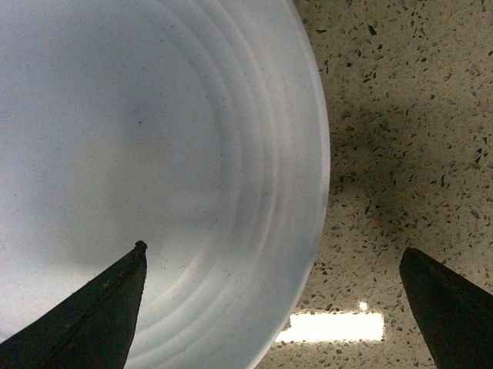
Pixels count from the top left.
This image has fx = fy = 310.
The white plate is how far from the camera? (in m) 0.12 metres
